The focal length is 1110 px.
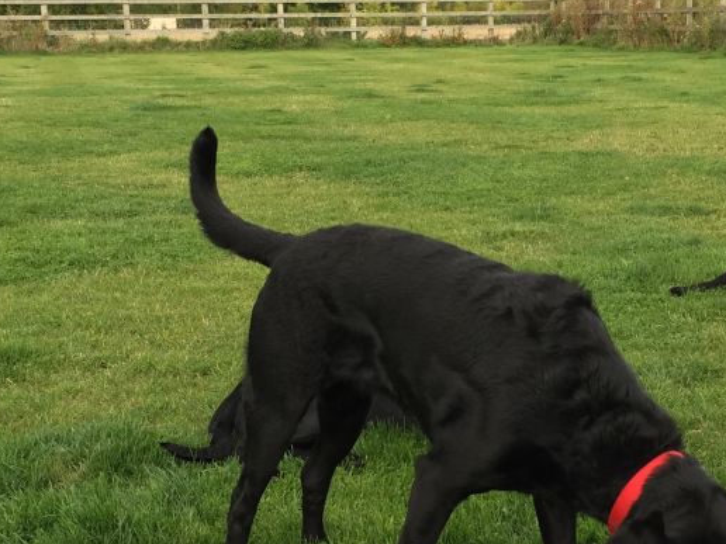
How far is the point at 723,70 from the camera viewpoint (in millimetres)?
22240

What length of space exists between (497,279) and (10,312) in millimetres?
4517

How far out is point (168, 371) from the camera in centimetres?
582

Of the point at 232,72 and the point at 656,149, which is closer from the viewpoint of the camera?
the point at 656,149

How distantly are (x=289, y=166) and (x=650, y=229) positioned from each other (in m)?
4.87

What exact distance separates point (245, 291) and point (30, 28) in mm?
31046

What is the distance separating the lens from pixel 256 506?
362 centimetres

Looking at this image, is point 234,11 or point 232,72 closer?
point 232,72

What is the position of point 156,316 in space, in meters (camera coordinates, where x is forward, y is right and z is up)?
(6.80, -1.20, -0.27)

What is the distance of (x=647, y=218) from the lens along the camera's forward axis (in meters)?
9.12

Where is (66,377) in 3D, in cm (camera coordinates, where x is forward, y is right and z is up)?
(574, -144, -53)

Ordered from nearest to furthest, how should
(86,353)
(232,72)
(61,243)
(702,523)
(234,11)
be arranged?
(702,523) < (86,353) < (61,243) < (232,72) < (234,11)

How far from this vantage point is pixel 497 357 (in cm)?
301

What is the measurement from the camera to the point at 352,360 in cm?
341

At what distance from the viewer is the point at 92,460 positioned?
14.9 feet

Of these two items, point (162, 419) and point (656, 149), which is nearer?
point (162, 419)

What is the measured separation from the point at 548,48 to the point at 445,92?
14.4 meters

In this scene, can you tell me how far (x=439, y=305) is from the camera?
10.5ft

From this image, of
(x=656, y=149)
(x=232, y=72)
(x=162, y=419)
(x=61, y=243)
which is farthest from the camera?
(x=232, y=72)

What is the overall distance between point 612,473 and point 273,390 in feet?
3.71

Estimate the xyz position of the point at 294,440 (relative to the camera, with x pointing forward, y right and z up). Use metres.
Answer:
(4.74, -0.28, -0.71)

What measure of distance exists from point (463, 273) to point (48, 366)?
3.29 meters

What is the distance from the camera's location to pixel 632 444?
9.48 feet
